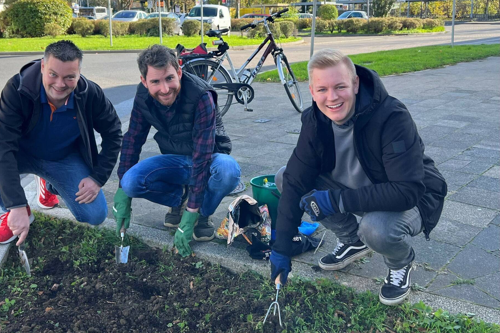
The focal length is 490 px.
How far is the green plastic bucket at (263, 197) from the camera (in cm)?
323.2
